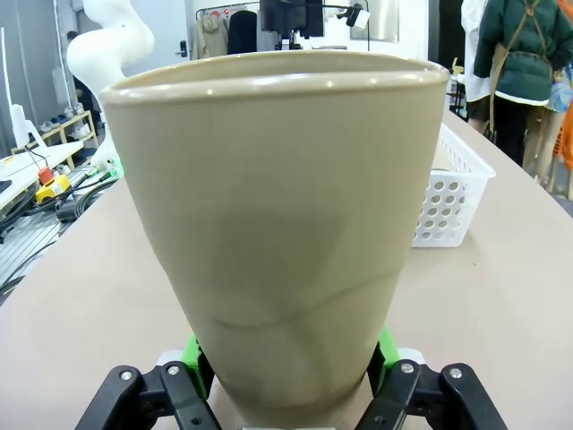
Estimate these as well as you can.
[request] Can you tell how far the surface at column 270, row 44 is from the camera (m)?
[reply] roughly 3.122 meters
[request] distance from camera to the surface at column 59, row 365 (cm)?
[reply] roughly 16.7 centimeters
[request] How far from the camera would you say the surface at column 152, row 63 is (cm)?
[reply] roughly 328.9 centimeters
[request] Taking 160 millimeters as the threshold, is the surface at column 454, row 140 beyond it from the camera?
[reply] yes
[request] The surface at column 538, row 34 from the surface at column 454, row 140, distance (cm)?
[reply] roughly 154.0 centimeters
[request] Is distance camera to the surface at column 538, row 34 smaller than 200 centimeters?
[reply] yes
